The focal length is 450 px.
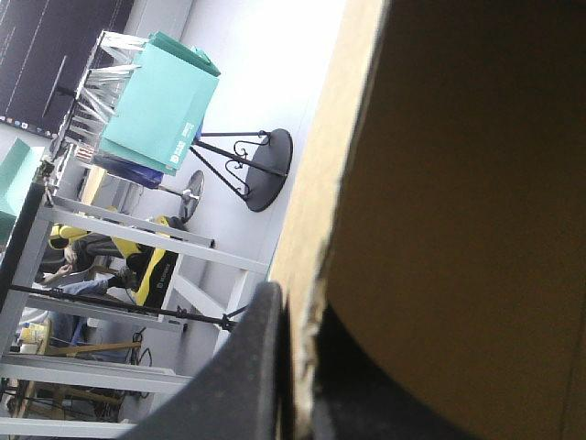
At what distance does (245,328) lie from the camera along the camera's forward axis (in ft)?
0.299

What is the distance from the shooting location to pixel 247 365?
0.078m

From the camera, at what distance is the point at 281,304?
0.339 ft

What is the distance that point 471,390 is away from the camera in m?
0.176

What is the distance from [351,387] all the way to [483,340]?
12.9cm

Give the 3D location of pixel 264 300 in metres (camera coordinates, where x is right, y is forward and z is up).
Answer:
(-0.006, 0.104, -0.024)

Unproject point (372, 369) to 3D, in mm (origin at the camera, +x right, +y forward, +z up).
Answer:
(14, 78, -29)

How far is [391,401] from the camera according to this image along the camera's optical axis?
68 millimetres

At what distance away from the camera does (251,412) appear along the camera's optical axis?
0.064m

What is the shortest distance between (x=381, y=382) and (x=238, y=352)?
0.026 meters

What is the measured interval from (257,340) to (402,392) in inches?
1.13

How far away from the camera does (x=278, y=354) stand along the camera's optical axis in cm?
8.8

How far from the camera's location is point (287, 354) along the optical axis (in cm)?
8.5

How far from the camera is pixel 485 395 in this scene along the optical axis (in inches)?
6.98

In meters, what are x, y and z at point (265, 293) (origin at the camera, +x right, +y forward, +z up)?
(-0.006, 0.108, -0.023)

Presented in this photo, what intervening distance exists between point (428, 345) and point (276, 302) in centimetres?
9.5
